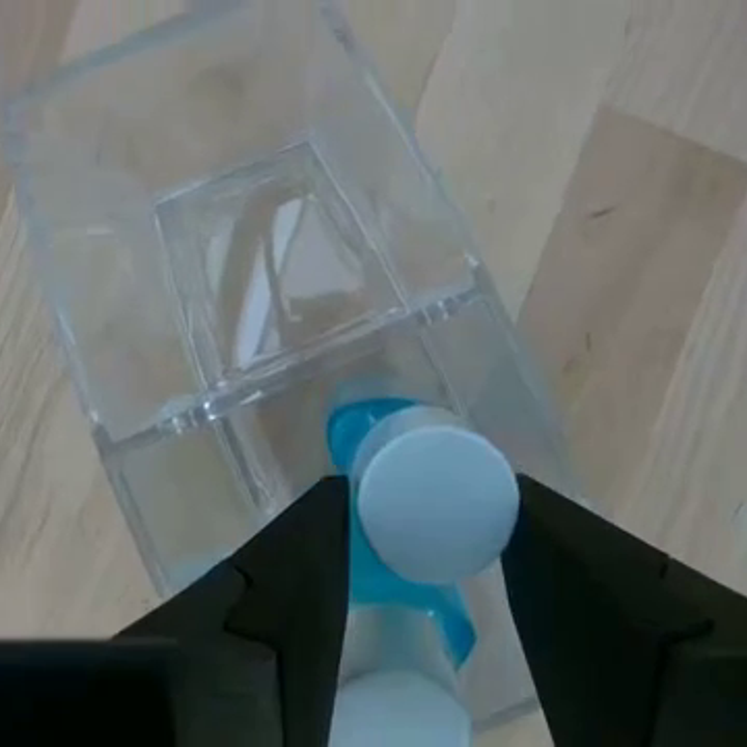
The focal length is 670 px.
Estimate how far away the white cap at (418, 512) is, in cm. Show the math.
True size: about 2.1 cm
Edge pixels: (382, 559), (478, 436)
Size in pixels = sqrt((478 - 382)^2 + (559 - 436)^2) = 156 px
Depth = focal length * true size / size in pixels = 670 * 2.1 / 156 = 9.0 cm
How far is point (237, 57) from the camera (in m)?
0.170
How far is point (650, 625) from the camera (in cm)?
6.0
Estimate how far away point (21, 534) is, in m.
0.177
